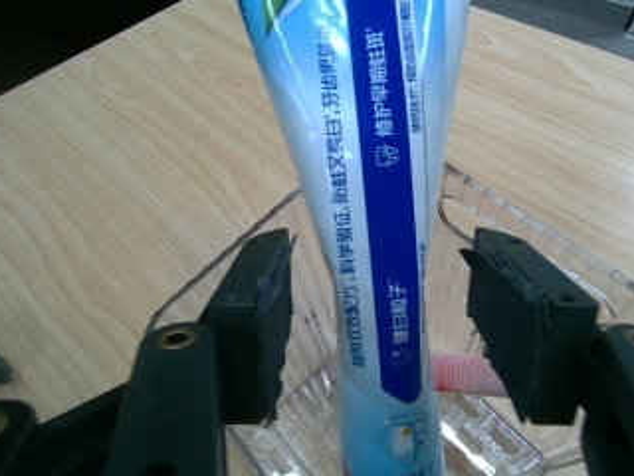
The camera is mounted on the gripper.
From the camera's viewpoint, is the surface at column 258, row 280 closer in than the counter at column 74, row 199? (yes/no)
yes
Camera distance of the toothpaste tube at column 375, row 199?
The toothpaste tube at column 375, row 199 lies at roughly 3.8 inches from the camera.
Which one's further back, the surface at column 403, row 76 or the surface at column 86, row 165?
Comparing the surface at column 86, row 165 and the surface at column 403, row 76, the more distant object is the surface at column 86, row 165.
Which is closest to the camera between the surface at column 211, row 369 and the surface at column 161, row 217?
For the surface at column 211, row 369 versus the surface at column 161, row 217, closer to the camera is the surface at column 211, row 369.
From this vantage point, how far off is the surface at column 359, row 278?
Judging by eye, the surface at column 359, row 278 is 3.9 inches from the camera.
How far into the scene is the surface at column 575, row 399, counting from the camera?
The photo places the surface at column 575, row 399 at a depth of 2.8 inches.
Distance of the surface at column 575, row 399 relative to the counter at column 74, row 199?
The straight-line distance between the counter at column 74, row 199 and the surface at column 575, row 399 is 12.4 inches.
